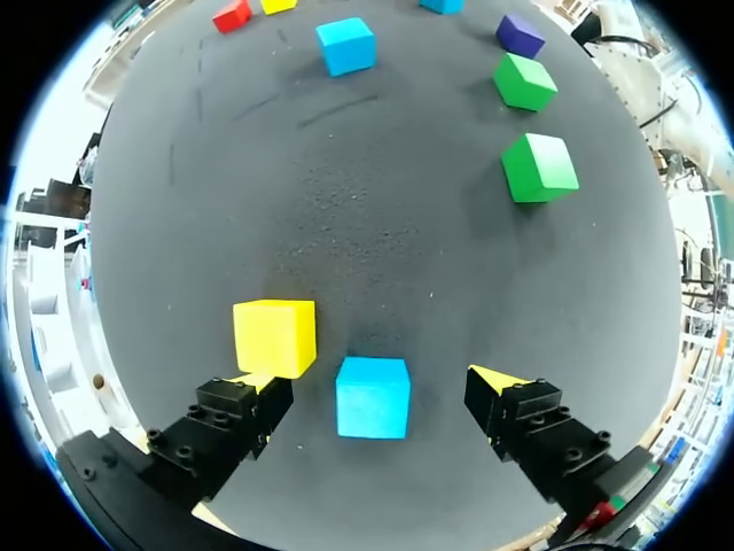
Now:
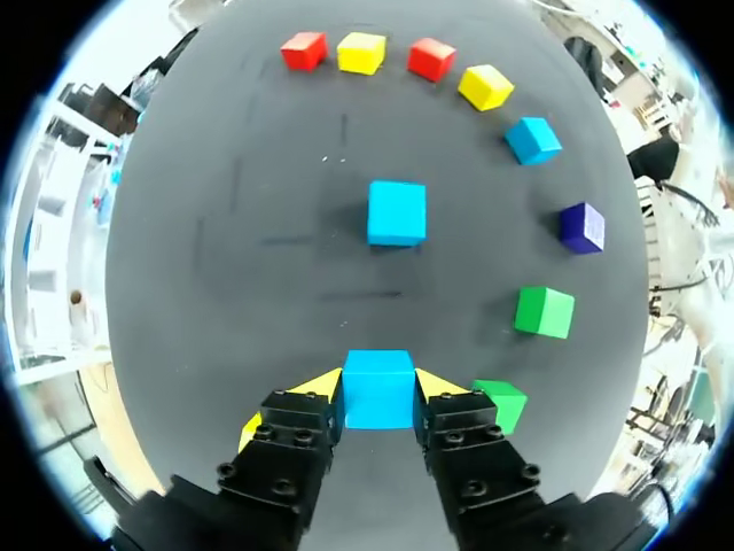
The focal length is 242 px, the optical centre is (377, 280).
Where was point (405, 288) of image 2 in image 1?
[380, 92]
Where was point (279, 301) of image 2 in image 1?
[257, 152]
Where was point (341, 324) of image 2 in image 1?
[327, 138]
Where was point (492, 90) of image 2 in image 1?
out of view
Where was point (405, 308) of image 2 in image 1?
[388, 105]
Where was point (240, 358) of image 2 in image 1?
[225, 238]
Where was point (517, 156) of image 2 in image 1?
[434, 10]
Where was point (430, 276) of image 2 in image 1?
[399, 79]
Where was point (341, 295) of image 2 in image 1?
[319, 117]
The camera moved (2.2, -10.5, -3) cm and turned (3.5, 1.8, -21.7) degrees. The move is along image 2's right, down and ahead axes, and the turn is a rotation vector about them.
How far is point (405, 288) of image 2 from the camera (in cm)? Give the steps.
Same point in image 1: (380, 92)
Lens distortion: too large to triangulate
Depth ≈ 15.2 cm
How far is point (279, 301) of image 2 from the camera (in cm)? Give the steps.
Same point in image 1: (257, 152)
Lens distortion: too large to triangulate
Depth ≈ 14.9 cm
